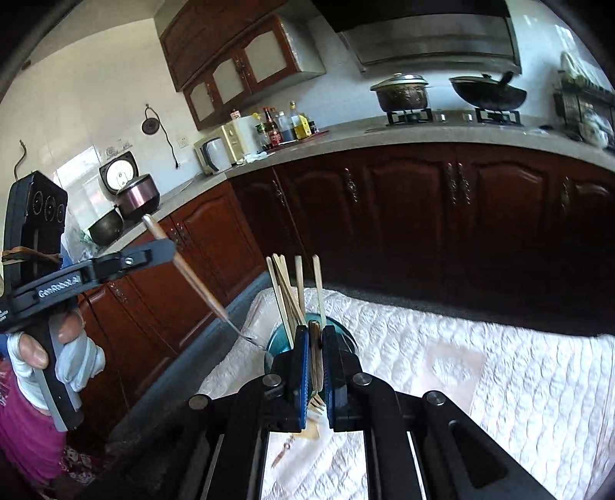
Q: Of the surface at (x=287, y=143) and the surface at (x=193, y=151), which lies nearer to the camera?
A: The surface at (x=287, y=143)
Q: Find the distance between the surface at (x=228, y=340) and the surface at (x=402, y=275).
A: Roughly 1.03 m
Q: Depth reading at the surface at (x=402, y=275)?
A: Roughly 1.05 m
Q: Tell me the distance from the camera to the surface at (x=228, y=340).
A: Roughly 1.31 m
